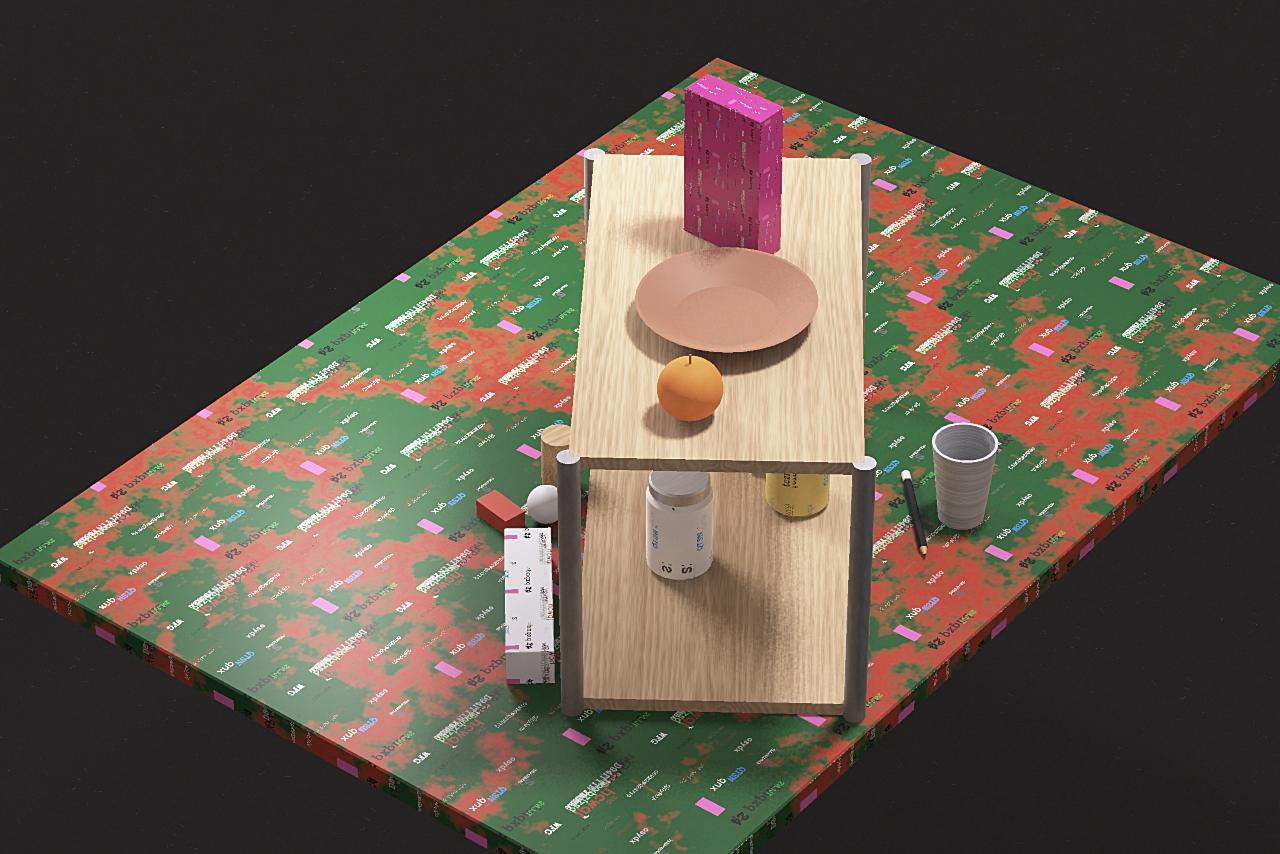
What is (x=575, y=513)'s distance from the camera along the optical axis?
365.7 centimetres

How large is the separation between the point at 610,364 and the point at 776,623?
334 millimetres

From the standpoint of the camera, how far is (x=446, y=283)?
172.73 inches

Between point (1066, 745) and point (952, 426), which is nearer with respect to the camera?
point (952, 426)

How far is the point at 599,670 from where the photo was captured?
3836 mm

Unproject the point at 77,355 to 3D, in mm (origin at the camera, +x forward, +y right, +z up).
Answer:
(5846, -831, 106)

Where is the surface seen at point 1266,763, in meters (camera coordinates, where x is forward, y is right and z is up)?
(5.118, 0.810, -0.435)

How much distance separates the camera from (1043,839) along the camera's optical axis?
500.4 cm

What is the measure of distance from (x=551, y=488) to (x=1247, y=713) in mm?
1502

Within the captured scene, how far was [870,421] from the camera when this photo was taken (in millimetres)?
4181

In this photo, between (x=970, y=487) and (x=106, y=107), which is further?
(x=106, y=107)

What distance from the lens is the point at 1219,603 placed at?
17.646 ft

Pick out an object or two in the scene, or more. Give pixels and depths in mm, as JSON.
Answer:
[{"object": "jar", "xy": [679, 524], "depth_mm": 3896}, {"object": "cup", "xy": [963, 473], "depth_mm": 3980}]

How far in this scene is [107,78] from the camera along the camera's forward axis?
646.4 centimetres

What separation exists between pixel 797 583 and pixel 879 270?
57.9 cm

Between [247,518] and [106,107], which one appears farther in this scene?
[106,107]

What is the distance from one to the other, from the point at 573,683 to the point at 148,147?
8.886 feet

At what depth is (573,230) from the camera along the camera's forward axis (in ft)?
14.667
